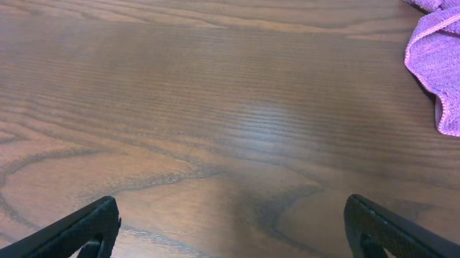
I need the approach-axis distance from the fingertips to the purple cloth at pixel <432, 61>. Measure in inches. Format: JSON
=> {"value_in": 6.4}
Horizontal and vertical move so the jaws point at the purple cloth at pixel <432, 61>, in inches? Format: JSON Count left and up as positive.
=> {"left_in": -7.8, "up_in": 1.5}
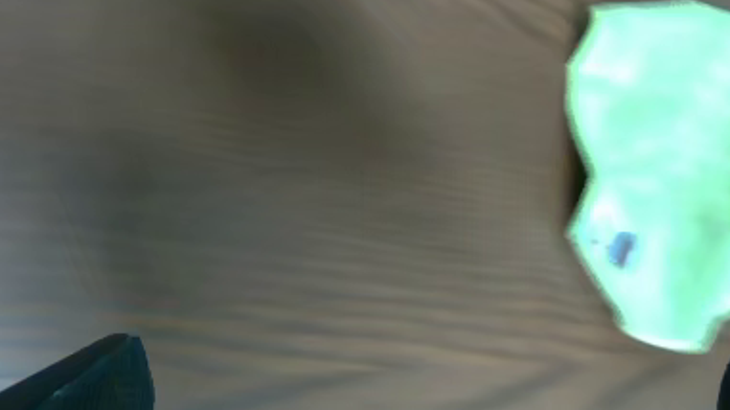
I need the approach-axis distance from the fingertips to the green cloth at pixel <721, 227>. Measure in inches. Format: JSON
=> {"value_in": 10.1}
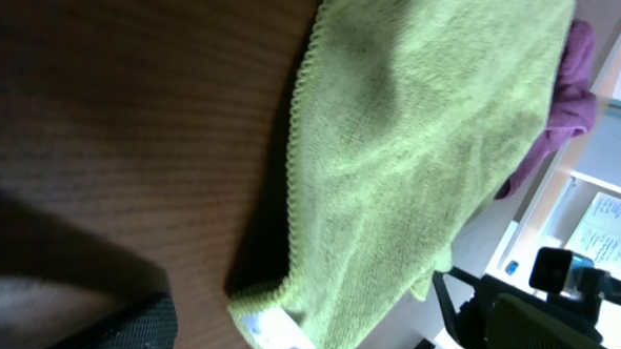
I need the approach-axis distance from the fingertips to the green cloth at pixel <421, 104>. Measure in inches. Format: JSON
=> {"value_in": 2.9}
